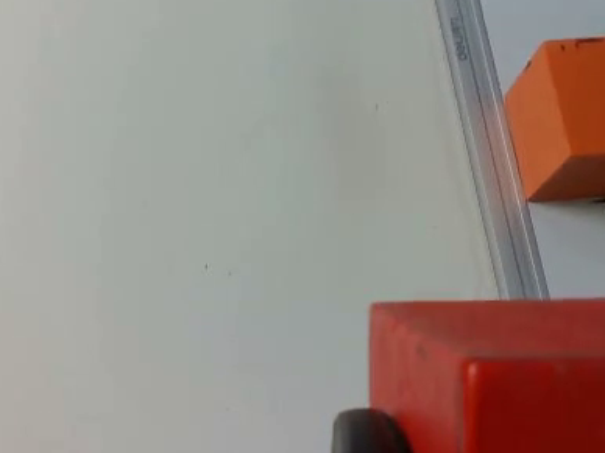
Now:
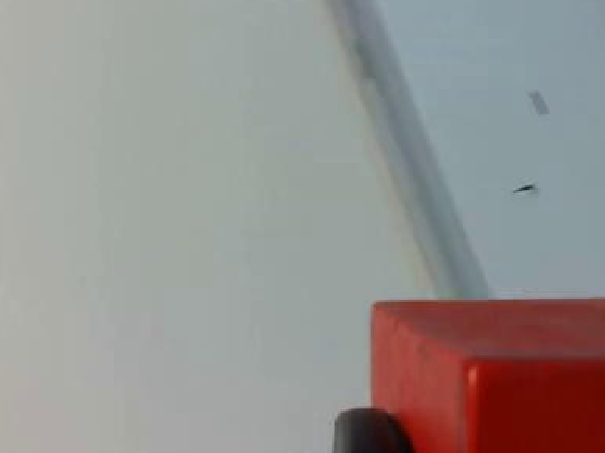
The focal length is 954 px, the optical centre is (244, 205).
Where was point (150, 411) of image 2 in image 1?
[195, 339]
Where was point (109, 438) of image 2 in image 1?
[150, 356]
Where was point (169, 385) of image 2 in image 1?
[218, 317]
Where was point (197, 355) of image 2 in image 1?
[250, 295]
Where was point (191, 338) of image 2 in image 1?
[247, 277]
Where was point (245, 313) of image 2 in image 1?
[306, 264]
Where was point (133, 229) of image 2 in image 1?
[211, 159]
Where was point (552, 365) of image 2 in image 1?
on the gripper
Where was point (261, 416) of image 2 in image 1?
[302, 367]
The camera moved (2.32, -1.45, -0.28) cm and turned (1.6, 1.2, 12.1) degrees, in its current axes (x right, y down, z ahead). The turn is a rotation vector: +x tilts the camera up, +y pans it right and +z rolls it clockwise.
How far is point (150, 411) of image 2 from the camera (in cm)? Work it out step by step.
In image 1: (195, 339)
Lens distortion: small
Corrected for the turn = (195, 339) rotated by (-1.6, -1.2, -12.1) degrees = (207, 376)
Disparity in x = 207 - 150 = 57 px
Pixels from centre = 207 - 244 = -37 px
Depth = (focal length × move right - pixels from centre × move ahead) / disparity = (954 × 2.32 - (-37) × (-0.28)) / 57 = (2213.28 - 10.36) / 57 = 2202.92 / 57 = 38.6 cm
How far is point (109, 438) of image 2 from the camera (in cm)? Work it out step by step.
In image 1: (150, 356)
Lens distortion: small
Corrected for the turn = (150, 356) rotated by (-1.6, -1.2, -12.1) degrees = (166, 402)
Disparity in x = 166 - 109 = 57 px
Pixels from centre = 166 - 244 = -78 px
Depth = (focal length × move right - pixels from centre × move ahead) / disparity = (954 × 2.32 - (-78) × (-0.28)) / 57 = (2213.28 - 21.84) / 57 = 2191.44 / 57 = 38.4 cm
